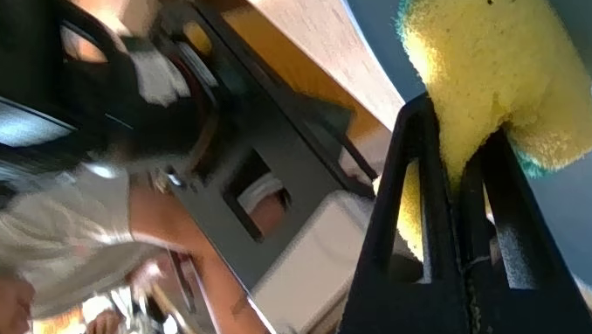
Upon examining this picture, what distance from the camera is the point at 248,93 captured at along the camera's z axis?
0.44 metres

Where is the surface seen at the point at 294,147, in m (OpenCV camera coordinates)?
(0.000, -0.014, 0.414)

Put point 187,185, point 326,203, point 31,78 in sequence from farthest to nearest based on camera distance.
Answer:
point 187,185
point 326,203
point 31,78

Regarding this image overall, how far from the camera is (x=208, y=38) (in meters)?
0.45

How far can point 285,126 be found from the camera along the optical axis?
416 millimetres

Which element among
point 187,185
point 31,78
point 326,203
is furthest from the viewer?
point 187,185

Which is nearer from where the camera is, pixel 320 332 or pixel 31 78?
pixel 31 78

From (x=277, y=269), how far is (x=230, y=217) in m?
0.06

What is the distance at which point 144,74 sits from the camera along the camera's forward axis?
16.66 inches

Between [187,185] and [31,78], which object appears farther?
[187,185]

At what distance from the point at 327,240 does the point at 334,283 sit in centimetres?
3.2

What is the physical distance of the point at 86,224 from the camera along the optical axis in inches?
39.28

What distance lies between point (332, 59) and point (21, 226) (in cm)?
81.4

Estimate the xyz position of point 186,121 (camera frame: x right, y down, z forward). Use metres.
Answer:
(-0.080, -0.035, 0.440)

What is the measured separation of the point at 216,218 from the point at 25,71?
0.37 metres

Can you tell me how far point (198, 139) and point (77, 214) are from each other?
61.0 cm

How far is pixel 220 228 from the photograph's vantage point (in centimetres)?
48.3

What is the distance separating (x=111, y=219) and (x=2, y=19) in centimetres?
92.4

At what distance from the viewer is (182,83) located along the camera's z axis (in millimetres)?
438

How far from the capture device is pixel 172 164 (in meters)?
0.47

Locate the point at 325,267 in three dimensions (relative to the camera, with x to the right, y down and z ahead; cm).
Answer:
(2.2, 7.2, 41.3)

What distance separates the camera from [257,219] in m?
0.45
